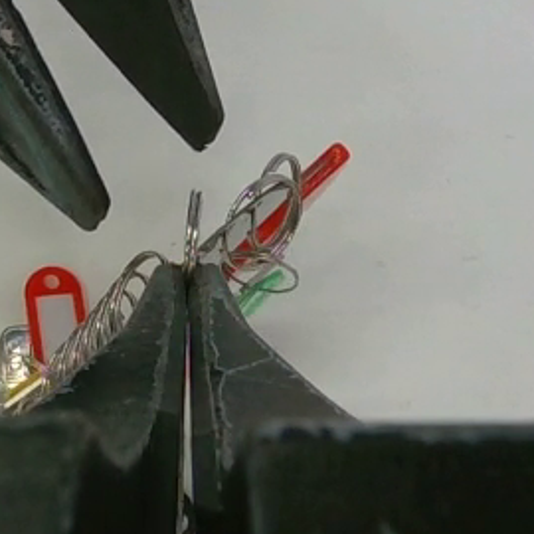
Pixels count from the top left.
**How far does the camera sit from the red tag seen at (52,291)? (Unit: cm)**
Roughly 29.5 cm.

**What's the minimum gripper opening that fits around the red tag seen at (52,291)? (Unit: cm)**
Roughly 2.2 cm.

